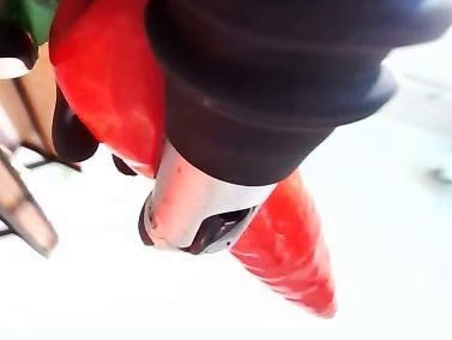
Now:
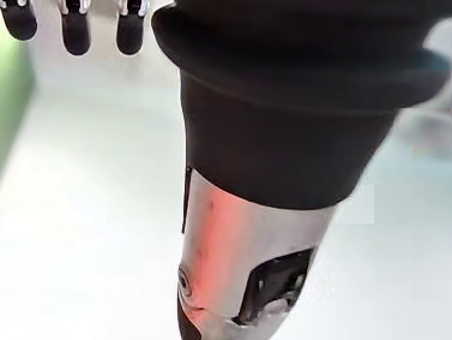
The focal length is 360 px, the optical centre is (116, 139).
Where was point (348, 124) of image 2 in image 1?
on the gripper
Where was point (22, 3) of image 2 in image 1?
moved
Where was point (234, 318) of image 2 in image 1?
on the gripper
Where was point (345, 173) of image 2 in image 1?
on the gripper
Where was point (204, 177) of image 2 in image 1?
on the gripper
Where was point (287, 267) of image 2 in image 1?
on the gripper
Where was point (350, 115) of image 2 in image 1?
on the gripper
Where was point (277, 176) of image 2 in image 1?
on the gripper
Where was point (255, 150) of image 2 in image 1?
on the gripper
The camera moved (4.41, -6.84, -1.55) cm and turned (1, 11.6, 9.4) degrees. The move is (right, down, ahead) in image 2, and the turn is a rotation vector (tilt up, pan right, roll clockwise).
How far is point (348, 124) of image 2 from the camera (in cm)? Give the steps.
In image 1: it moves with the camera, so can't triangulate
Estimated depth ≈ 6.1 cm
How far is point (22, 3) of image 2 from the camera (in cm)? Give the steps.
In image 1: it moved, so can't triangulate
Estimated depth ≈ 16.4 cm
